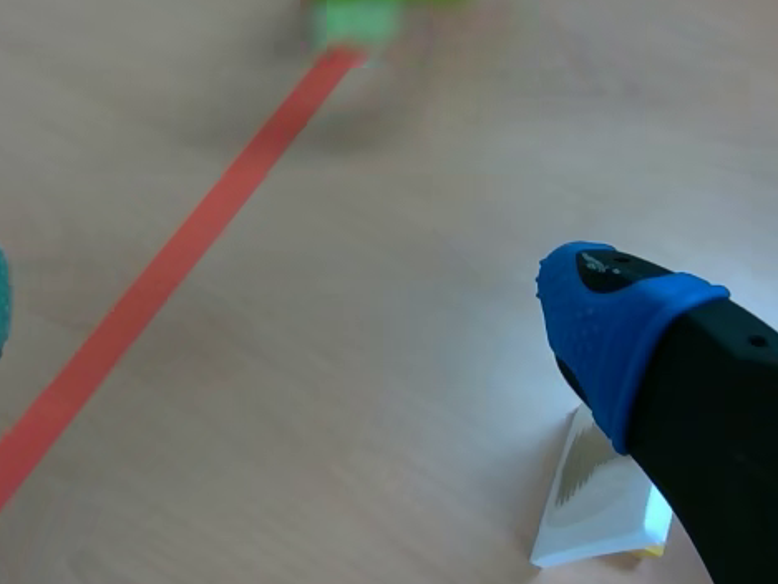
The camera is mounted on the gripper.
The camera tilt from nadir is 23 degrees.
